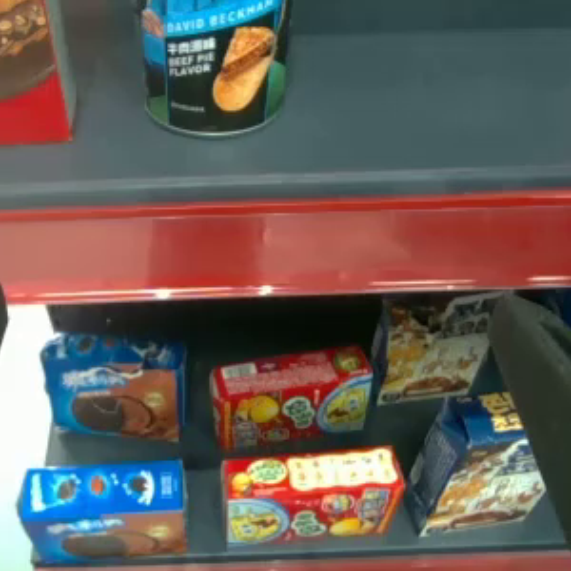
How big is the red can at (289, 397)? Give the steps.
True size ≈ 15.3 cm
Edge pixels: (213, 410), (371, 385)
Apparent size = √((371 - 213)² + (410 - 385)²) = 160 px
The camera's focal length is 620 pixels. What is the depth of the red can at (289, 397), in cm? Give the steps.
Distance from the camera = focal length × true size / apparent size = 620 × 15.3 / 160 = 59.3 cm
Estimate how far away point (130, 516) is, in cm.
49.6
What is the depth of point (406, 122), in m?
0.273
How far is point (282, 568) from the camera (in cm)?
55.4
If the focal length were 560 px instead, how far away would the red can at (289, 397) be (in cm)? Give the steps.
Distance from the camera = focal length × true size / apparent size = 560 × 15.3 / 160 = 53.5 cm
